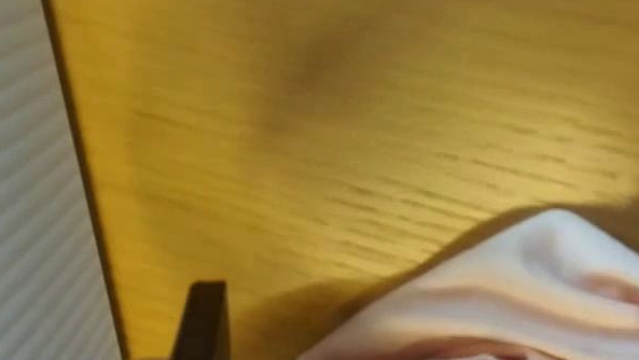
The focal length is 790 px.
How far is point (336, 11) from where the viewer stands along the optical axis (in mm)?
184

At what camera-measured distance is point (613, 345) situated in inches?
7.27

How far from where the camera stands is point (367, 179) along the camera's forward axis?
19.8 centimetres

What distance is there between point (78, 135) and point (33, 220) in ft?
0.11

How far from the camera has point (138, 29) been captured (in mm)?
198

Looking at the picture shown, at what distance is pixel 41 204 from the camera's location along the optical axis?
19.4cm

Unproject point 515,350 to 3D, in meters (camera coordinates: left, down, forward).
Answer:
(-0.048, 0.042, 0.193)

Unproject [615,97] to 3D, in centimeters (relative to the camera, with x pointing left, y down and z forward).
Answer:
(-6.5, -1.8, 17.5)

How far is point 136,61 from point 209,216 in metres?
0.04

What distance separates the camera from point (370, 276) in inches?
8.21

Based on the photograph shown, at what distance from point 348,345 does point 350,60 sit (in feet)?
0.24

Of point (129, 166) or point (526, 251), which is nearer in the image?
point (526, 251)

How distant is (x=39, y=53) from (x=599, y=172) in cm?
13.7

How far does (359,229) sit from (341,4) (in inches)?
2.24

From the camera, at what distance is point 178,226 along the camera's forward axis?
218mm

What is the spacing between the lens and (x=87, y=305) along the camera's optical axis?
0.711 ft

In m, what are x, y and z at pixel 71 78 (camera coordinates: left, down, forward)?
(0.065, -0.027, 0.209)

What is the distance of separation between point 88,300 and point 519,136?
12.3cm

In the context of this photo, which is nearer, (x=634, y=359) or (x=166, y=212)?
(x=634, y=359)

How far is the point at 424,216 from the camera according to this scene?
7.80 inches
